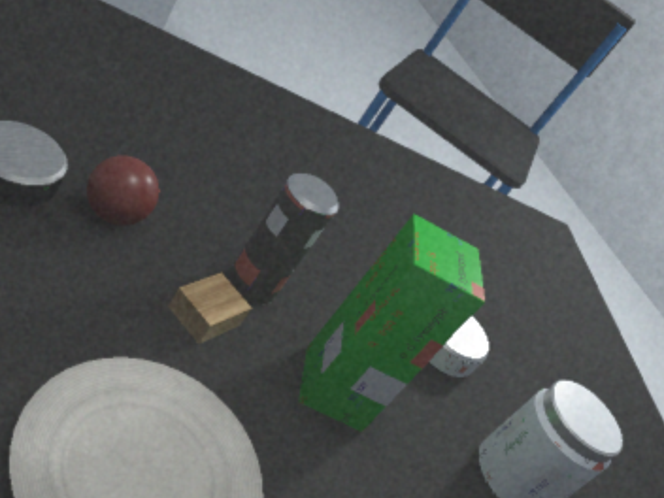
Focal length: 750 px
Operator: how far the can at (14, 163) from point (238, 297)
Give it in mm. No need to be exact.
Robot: 228
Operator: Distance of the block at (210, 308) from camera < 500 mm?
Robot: No.
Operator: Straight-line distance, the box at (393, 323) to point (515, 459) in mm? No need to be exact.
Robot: 199
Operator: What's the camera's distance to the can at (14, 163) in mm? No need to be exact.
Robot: 639
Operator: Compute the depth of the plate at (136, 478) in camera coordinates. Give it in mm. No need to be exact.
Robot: 529
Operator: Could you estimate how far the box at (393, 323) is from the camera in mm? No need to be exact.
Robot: 606
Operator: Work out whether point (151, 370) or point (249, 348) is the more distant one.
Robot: point (249, 348)
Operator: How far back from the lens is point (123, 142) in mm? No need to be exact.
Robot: 803
